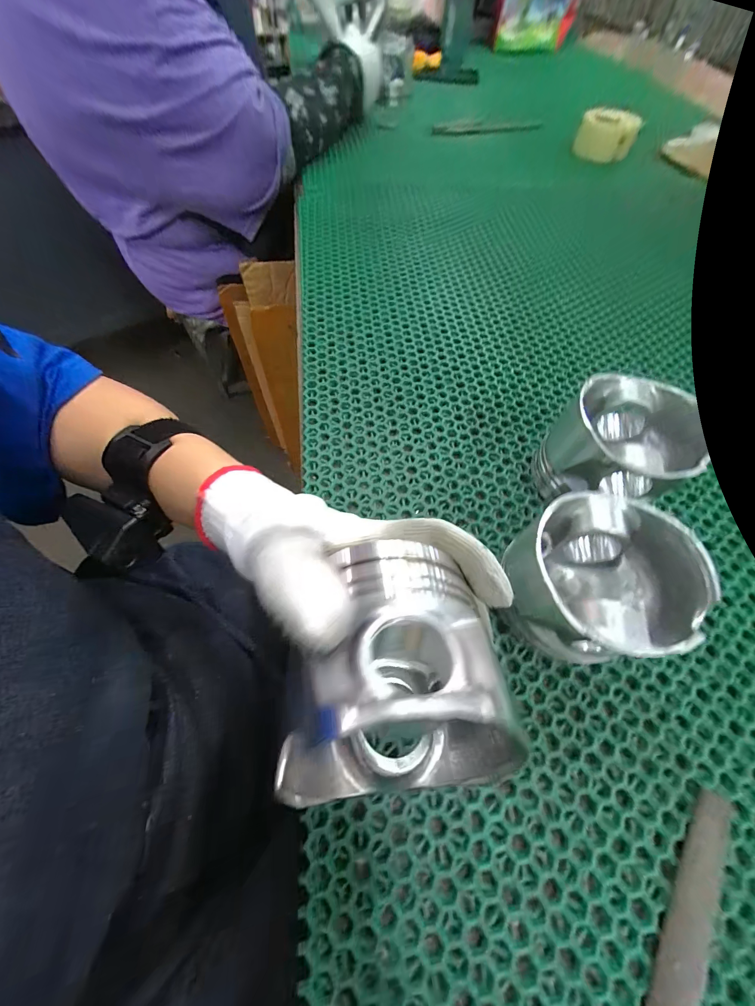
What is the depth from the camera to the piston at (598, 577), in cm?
20.2
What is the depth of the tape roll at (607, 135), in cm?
62.1
